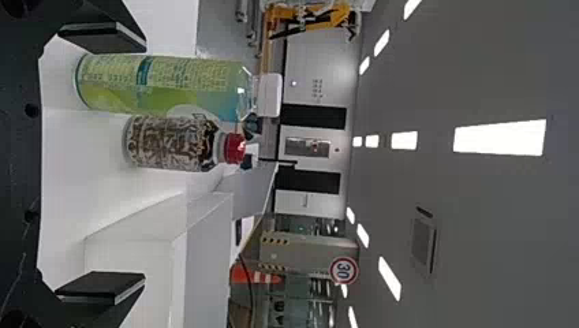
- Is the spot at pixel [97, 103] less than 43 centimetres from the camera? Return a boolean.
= True
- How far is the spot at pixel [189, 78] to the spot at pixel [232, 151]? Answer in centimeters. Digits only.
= 10.7
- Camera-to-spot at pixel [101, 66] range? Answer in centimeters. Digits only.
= 24.4
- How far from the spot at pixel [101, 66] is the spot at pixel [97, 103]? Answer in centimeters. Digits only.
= 3.2
